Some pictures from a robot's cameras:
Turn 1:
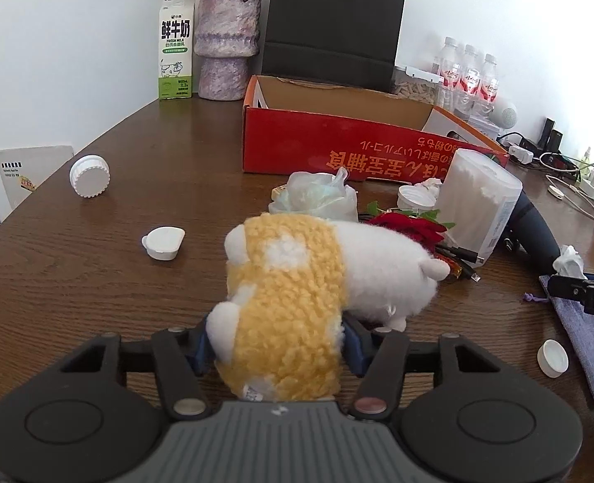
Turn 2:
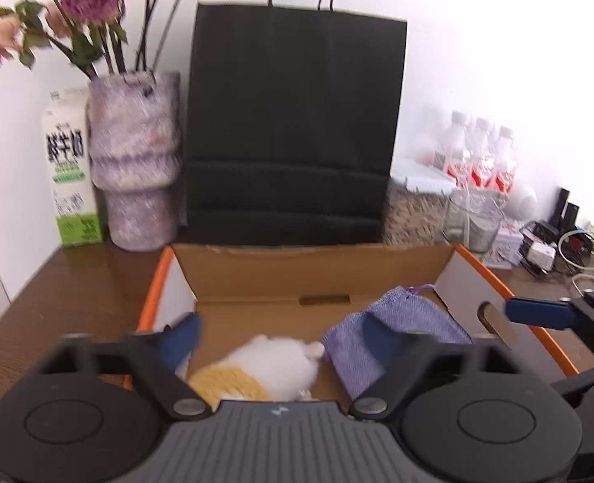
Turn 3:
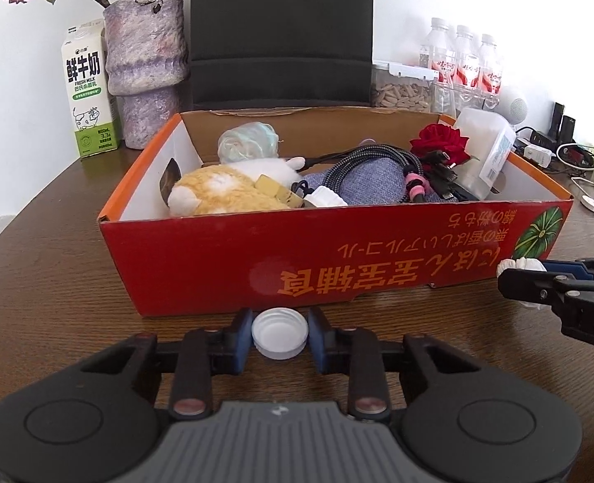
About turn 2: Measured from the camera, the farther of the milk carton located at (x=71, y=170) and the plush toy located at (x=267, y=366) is the milk carton.
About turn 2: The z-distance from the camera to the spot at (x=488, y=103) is 0.451 m.
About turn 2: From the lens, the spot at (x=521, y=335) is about 0.229 m away.
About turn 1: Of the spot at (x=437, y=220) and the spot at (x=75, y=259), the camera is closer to the spot at (x=75, y=259).
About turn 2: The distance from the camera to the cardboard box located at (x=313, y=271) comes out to 0.320 m.
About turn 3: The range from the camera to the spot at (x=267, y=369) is 0.147 m.
